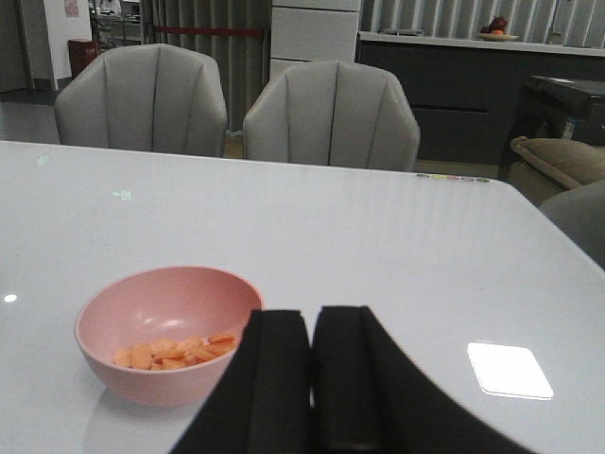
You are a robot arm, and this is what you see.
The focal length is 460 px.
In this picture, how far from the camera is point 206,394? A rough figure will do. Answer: Its depth is about 32 centimeters.
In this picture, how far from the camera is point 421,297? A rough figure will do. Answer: Its depth is about 50 centimeters.
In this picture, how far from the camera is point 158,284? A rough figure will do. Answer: Its depth is about 40 centimeters.
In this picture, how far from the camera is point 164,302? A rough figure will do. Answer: Its depth is about 40 centimeters.
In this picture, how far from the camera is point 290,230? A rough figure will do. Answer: Its depth is about 64 centimeters.
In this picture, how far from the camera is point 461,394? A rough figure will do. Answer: Its depth is about 38 centimeters.
